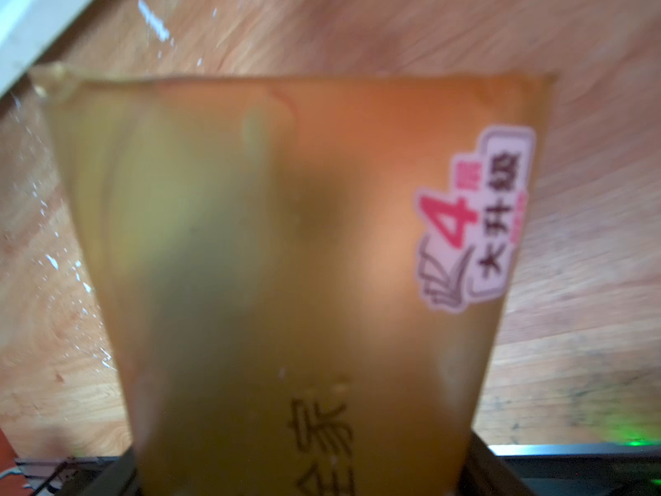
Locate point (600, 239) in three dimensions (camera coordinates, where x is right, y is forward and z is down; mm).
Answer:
(113, 123, -4)

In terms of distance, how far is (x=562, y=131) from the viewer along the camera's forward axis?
0.12 m

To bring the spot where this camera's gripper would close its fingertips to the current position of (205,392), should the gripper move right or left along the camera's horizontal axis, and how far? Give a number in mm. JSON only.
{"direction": "left", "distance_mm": 20}

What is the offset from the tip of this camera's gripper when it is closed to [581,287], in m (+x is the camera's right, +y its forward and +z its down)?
(0.116, 0.034, -0.032)

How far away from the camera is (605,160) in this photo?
0.12 m

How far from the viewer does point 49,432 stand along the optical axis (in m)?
0.42

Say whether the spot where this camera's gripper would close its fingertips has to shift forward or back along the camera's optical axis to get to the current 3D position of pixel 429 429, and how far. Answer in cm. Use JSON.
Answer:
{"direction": "back", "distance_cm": 3.6}

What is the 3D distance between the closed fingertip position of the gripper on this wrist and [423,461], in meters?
0.04

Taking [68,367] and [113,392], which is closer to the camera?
[113,392]

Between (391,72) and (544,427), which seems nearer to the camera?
(391,72)

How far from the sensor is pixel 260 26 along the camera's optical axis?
14.1 cm

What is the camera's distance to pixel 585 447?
0.478 feet

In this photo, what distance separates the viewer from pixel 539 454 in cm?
15.6

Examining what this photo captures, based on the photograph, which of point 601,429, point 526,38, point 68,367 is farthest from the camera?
point 68,367

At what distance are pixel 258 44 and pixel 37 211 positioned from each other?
28.4 centimetres

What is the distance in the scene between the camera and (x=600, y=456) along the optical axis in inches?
5.68

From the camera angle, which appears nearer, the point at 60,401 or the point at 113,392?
the point at 113,392

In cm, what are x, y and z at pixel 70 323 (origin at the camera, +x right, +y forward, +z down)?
(-29.2, 29.6, 7.9)

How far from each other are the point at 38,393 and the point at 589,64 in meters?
0.65

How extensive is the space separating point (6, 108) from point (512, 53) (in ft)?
1.26

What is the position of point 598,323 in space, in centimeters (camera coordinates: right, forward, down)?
(12.0, 13.2, 3.2)

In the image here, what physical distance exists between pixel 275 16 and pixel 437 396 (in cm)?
16.6

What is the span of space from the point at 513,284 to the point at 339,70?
128 millimetres

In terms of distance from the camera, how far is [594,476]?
0.15 meters

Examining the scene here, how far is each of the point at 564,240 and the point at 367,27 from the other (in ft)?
0.41

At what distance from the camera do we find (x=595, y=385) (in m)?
0.14

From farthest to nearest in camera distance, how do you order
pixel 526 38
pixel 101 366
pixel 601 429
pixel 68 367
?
pixel 68 367 > pixel 101 366 > pixel 601 429 > pixel 526 38
